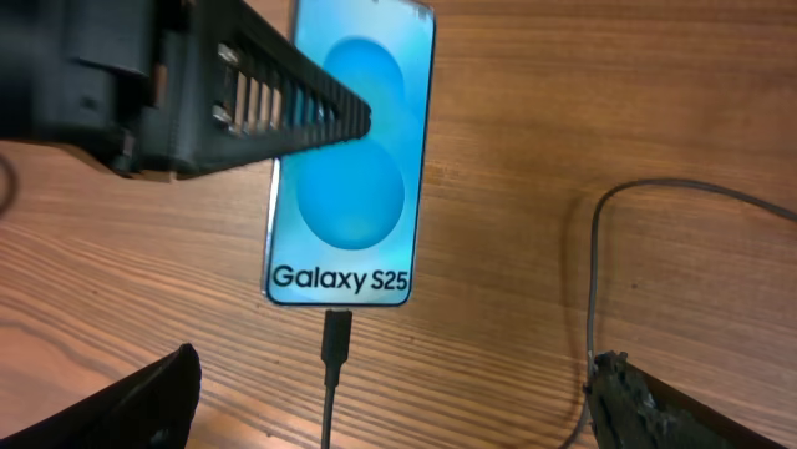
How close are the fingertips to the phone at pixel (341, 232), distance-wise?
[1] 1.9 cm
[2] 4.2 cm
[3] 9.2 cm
3
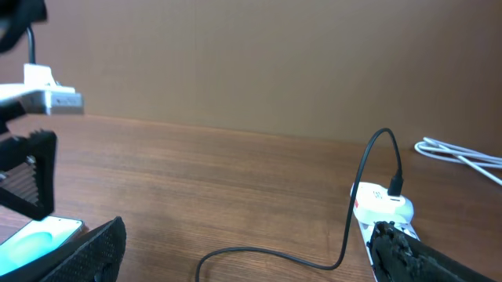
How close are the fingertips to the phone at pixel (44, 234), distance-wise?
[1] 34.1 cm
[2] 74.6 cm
1
